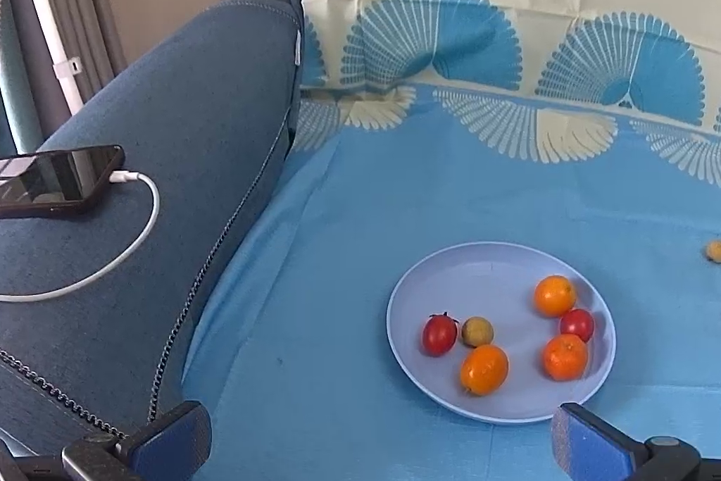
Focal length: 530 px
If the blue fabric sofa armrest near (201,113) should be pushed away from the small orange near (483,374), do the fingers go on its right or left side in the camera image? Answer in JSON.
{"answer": "right"}
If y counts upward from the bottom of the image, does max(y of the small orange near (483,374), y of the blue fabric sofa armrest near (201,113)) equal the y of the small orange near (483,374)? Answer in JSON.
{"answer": "no"}
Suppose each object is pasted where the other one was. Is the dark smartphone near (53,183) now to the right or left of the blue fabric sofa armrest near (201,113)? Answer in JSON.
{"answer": "right"}
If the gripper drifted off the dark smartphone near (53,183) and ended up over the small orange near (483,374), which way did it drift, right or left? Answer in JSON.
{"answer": "right"}
